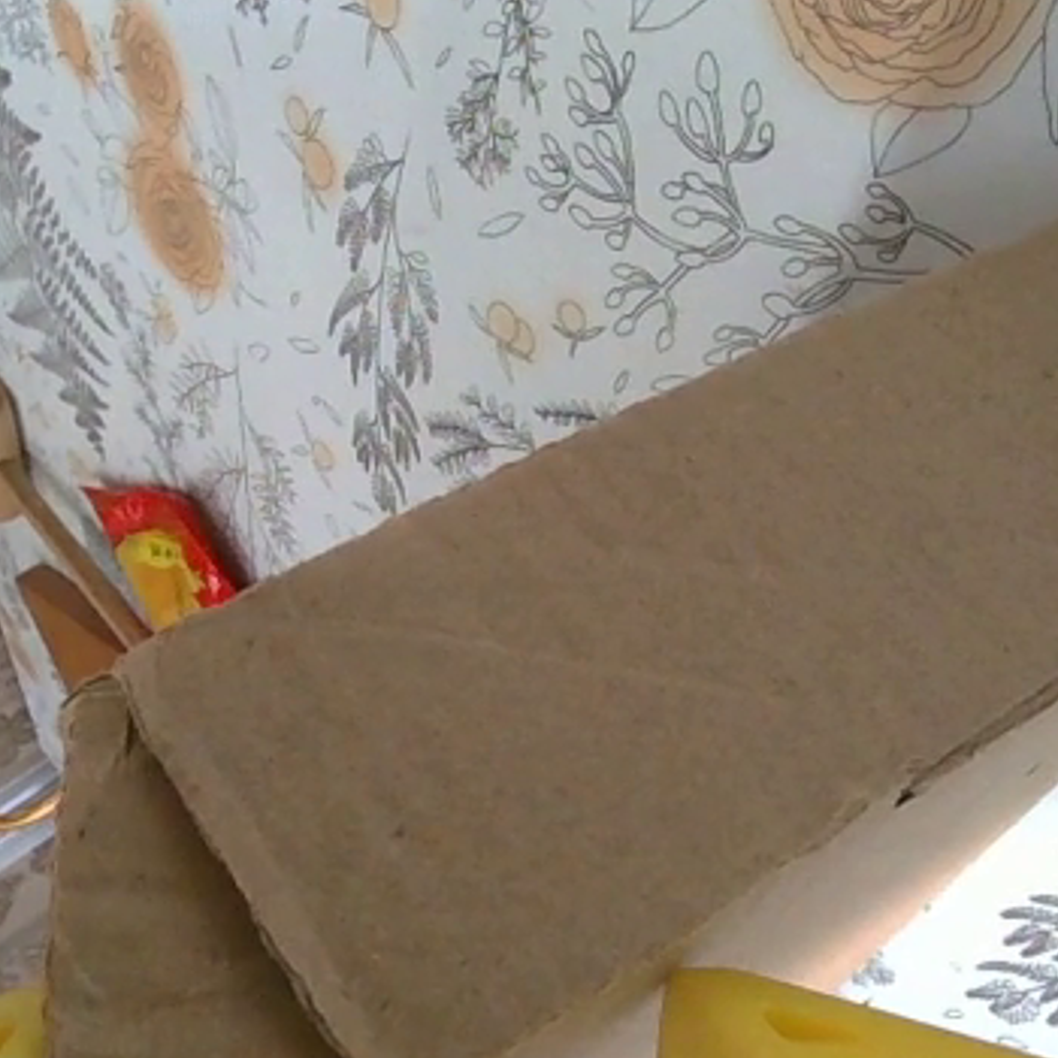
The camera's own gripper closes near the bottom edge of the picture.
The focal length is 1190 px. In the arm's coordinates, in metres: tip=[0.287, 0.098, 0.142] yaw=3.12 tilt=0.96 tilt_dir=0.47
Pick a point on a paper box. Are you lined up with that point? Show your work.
Paper box: pixel (708, 681)
Where the gripper would land if it went straight down: (392, 1032)
Offset right in the picture ~ 0.002 m
Offset up in the picture ~ 0.021 m
Picture right, in the arm's axes = (cos(yaw), sin(yaw)) = (cos(3.12), sin(3.12)) = (-1.000, 0.022)
Picture up, in the arm's axes = (-sin(yaw), cos(yaw)) = (-0.022, -1.000)
Move = offset right * picture right + offset up * picture up = 0.002 * (-1.000, 0.022) + 0.021 * (-0.022, -1.000) = (-0.002, -0.021) m
Goal = tip + move = (0.287, 0.098) + (-0.002, -0.021) = (0.285, 0.077) m
Distance to move = sqrt((-0.002)**2 + (-0.021)**2) = 0.021 m
Lined up (within 0.02 m)? 0.021 >= 0.02, so no
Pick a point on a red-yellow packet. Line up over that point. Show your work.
Red-yellow packet: pixel (158, 530)
Where the gripper would land if it went straight down: (392, 1032)
Offset right in the picture ~ -0.262 m
Offset up in the picture ~ -0.216 m (as if seen from straight overhead; perspective puts the point's pixel above the landing spot)
Picture right, in the arm's axes = (cos(yaw), sin(yaw)) = (cos(3.12), sin(3.12)) = (-1.000, 0.022)
Picture up, in the arm's axes = (-sin(yaw), cos(yaw)) = (-0.022, -1.000)
Move = offset right * picture right + offset up * picture up = -0.262 * (-1.000, 0.022) + (-0.216) * (-0.022, -1.000) = (0.267, 0.210) m
Goal = tip + move = (0.287, 0.098) + (0.267, 0.210) = (0.554, 0.308) m
Distance to move = sqrt(0.267**2 + 0.210**2) = 0.340 m
Lined up already (within 0.02 m)? 0.340 >= 0.02, so no
